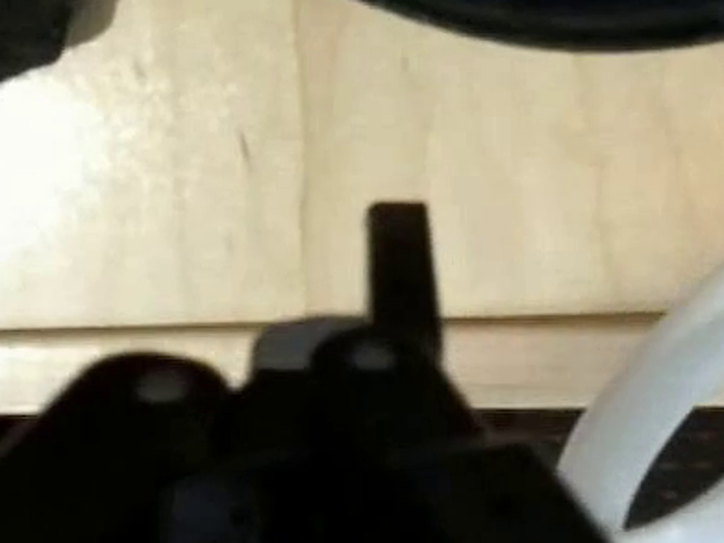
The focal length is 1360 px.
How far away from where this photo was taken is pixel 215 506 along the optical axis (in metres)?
0.116

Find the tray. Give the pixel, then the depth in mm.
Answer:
(319, 132), 271 mm

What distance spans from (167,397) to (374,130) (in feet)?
0.518

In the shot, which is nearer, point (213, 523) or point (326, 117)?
point (213, 523)

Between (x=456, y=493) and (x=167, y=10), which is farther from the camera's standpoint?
(x=167, y=10)

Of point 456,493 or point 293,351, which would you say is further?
point 293,351

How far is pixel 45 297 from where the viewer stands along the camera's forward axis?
11.71 inches

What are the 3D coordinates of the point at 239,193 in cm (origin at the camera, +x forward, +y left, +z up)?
(27.9, 2.5, 1.6)

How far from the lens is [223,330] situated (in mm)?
294

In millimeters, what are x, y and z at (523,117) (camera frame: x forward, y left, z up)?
(263, -32, 30)

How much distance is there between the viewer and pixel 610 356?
27.9 centimetres

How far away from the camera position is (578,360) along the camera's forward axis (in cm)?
28.1

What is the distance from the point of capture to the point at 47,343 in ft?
0.990

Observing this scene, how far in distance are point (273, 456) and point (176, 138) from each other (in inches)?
6.50

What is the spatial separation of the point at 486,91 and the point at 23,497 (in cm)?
17.4

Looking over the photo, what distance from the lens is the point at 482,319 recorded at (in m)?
0.285

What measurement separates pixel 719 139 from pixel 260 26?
0.092m

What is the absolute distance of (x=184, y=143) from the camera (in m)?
0.276
